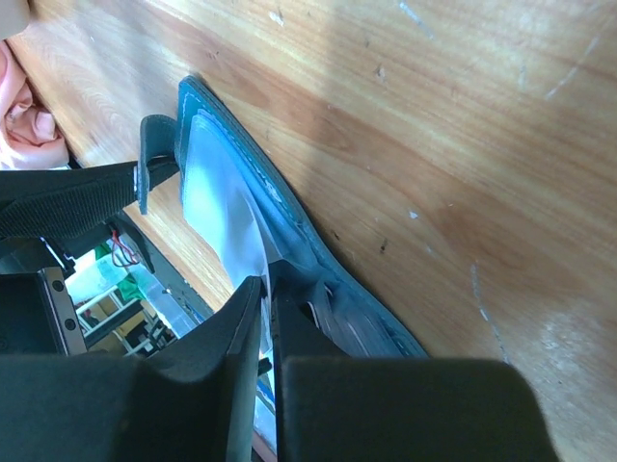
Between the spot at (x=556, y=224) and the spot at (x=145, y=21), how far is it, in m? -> Close to 0.132 m.
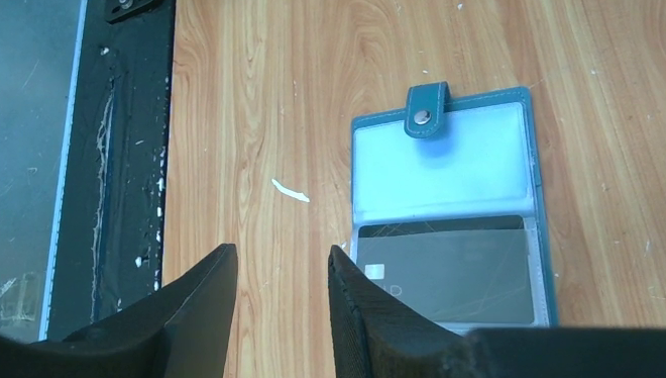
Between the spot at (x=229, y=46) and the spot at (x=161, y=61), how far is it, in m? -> Close to 0.074 m.
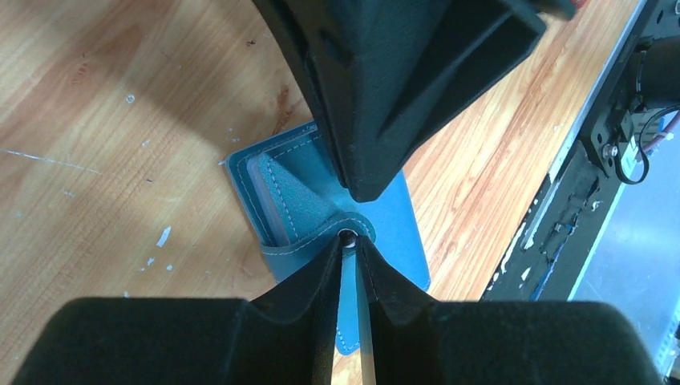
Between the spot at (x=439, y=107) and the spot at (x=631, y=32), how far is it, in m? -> Close to 0.341 m.
